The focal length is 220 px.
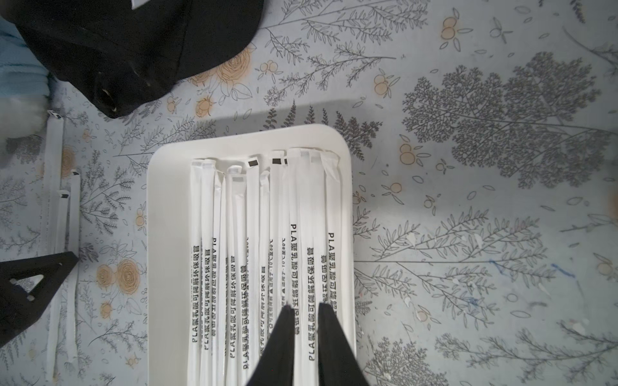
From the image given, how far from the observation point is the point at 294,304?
192 millimetres

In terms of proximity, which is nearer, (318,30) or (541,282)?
(541,282)

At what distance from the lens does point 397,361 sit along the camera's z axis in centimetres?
17.5

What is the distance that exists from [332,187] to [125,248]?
0.26 m

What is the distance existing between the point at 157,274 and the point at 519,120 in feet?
1.05

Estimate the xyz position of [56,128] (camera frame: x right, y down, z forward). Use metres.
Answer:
(-0.347, -0.084, 0.301)

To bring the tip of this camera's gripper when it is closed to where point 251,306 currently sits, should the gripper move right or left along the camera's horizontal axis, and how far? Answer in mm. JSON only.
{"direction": "left", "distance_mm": 52}

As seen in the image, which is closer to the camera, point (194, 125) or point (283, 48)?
point (283, 48)

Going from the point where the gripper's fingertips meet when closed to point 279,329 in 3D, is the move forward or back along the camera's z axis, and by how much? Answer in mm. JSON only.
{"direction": "back", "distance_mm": 18}

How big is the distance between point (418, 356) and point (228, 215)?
197 millimetres

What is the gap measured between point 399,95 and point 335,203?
0.322 feet

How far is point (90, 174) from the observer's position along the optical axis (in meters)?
0.28

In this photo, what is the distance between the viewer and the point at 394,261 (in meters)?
0.18

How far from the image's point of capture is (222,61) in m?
0.23

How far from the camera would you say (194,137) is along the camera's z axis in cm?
23.7

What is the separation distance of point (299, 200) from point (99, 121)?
0.943ft

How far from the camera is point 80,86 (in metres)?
0.24

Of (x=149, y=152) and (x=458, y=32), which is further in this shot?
(x=149, y=152)

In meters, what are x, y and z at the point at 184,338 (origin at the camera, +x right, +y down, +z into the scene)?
(-0.123, 0.138, 0.220)

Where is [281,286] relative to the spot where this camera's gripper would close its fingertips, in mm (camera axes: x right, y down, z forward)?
(-22, 28, 101)

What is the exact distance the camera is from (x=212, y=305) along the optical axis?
21.4 centimetres

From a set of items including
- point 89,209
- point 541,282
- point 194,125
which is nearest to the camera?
point 541,282

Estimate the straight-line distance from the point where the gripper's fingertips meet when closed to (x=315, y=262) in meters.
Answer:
0.10

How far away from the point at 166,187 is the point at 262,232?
103 millimetres

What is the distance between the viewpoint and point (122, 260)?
262 mm

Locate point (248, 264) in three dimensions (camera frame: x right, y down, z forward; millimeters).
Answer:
(-55, 64, 207)

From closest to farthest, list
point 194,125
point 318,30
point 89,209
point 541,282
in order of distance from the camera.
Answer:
point 541,282, point 318,30, point 194,125, point 89,209
